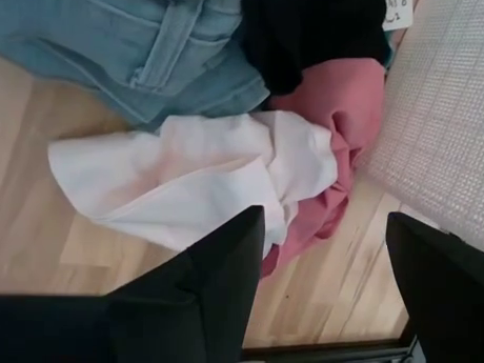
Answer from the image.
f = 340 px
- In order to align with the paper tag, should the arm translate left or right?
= right
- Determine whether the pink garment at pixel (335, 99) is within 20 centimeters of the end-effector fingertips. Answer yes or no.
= yes
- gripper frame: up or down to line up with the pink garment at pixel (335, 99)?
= up
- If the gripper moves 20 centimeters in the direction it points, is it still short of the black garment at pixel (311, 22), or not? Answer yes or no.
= no
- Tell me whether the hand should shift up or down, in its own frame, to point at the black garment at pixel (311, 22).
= up
